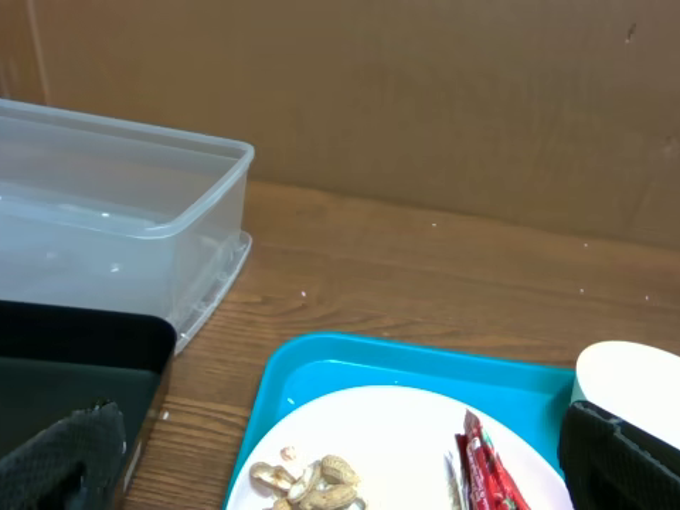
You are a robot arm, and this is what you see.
Swiping the white cup at (639, 381) away from the gripper: left or right, from the camera's view?
Right.
Of the two sideways gaps around the white cup at (639, 381), is the gap to the left border the larger one?
Yes.
